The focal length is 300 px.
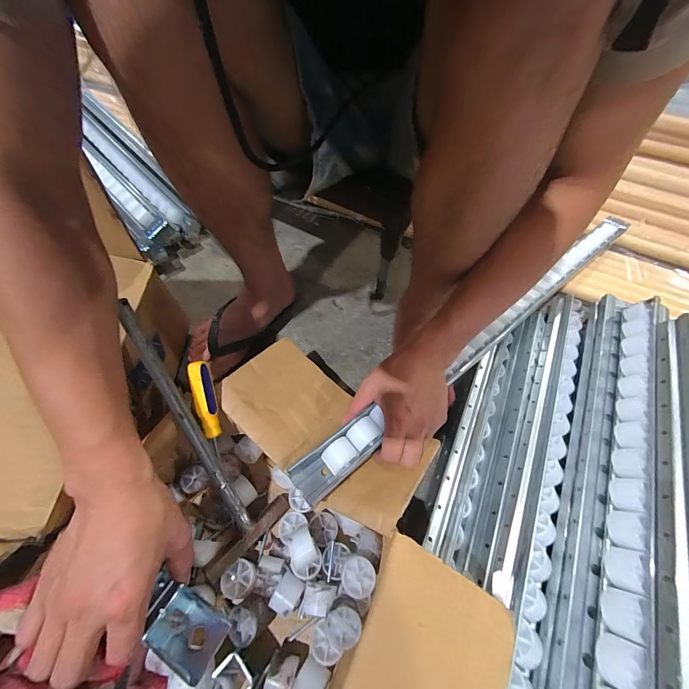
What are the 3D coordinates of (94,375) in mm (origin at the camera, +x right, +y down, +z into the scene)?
(-196, 25, 239)

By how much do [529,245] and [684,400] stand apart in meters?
0.252

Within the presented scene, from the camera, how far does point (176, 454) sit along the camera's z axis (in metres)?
0.350

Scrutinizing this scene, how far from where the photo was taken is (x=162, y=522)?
0.248m

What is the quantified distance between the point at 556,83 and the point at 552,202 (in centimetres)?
13.8

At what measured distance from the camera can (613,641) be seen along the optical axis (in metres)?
0.258

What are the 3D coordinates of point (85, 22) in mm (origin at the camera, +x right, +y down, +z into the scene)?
(-164, -204, 193)

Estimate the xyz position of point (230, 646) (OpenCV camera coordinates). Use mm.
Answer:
(-113, 299, 301)

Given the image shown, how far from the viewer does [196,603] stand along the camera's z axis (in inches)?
11.70

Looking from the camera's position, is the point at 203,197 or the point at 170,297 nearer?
the point at 203,197

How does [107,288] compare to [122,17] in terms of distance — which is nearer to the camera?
[122,17]

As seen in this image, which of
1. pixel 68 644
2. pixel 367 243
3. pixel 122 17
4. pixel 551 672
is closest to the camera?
pixel 122 17

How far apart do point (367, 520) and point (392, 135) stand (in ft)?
1.520

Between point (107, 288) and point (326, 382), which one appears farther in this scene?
point (326, 382)

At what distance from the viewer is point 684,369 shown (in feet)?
1.171

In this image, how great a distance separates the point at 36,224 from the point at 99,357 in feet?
0.342

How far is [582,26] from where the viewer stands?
0.157 m

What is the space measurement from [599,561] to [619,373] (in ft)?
0.789

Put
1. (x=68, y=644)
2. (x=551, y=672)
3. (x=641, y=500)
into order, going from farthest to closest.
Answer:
(x=641, y=500) > (x=551, y=672) > (x=68, y=644)

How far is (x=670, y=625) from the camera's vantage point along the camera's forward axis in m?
0.238

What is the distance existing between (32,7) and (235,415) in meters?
0.331

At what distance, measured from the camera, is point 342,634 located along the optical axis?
292 millimetres

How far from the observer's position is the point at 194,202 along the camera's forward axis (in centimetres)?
31.9
